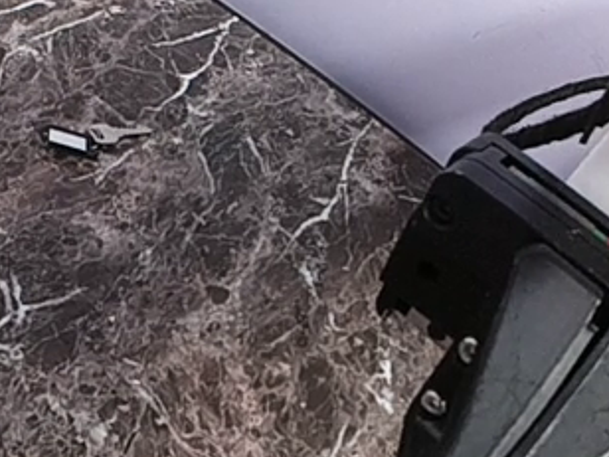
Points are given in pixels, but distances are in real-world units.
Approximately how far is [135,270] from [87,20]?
261mm

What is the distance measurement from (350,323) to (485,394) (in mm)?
384

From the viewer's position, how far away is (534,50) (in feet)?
2.064

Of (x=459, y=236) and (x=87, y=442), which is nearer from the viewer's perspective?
(x=459, y=236)

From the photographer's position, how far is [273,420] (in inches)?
16.59

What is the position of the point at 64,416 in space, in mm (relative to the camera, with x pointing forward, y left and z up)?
(362, 139, -105)

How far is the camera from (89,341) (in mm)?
398

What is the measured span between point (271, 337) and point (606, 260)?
0.342 metres

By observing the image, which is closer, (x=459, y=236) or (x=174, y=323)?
(x=459, y=236)

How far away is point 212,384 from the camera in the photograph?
0.418 meters

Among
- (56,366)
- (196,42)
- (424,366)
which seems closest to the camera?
(56,366)

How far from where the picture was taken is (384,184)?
2.019ft

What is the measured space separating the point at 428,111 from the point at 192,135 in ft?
0.950

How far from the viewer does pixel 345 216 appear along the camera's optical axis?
56.4cm

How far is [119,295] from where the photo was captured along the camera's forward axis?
42.6cm

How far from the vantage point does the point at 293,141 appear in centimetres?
59.2

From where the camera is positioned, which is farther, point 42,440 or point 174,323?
point 174,323

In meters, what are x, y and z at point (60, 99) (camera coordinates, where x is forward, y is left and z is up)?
(0.501, 0.189, 0.102)

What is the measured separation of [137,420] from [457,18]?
1.599 ft

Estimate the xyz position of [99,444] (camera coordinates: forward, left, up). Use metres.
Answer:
(0.362, 0.118, -0.120)

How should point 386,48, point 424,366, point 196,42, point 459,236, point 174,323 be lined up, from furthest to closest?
1. point 386,48
2. point 196,42
3. point 424,366
4. point 174,323
5. point 459,236

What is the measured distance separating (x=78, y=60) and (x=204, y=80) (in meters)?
0.114

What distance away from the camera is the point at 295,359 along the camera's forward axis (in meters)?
0.458
